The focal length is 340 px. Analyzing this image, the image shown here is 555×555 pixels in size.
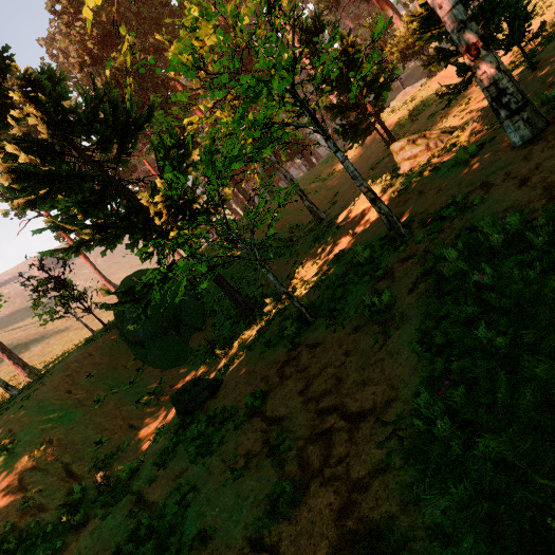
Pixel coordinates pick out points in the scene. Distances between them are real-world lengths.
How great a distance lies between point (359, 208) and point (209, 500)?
11410 millimetres

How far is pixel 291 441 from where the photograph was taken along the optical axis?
18.9ft

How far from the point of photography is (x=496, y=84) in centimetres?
754

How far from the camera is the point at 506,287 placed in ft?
15.1

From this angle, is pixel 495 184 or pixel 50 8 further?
pixel 50 8

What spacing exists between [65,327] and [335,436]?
159 feet

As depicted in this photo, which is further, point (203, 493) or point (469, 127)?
point (469, 127)

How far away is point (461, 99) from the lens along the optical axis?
18982mm

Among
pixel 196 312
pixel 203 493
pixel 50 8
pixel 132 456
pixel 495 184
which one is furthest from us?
pixel 50 8

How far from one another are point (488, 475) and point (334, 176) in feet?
99.6

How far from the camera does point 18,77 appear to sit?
1106 centimetres

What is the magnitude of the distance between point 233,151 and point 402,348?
15.4ft

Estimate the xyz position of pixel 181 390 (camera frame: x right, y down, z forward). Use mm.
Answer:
(-2597, 3108, 9273)

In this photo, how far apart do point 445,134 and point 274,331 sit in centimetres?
1167

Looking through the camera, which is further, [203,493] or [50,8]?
[50,8]

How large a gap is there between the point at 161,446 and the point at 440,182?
34.7 ft

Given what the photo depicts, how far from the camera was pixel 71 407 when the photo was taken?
13735 millimetres

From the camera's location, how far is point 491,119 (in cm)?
1243

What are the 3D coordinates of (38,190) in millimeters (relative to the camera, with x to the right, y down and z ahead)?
(-7931, -2854, 11983)

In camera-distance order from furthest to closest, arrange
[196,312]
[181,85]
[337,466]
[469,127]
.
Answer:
1. [181,85]
2. [196,312]
3. [469,127]
4. [337,466]

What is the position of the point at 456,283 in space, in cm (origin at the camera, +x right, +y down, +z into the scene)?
(304, 12, 556)

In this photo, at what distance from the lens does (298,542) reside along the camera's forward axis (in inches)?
153

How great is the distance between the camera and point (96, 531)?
684 centimetres
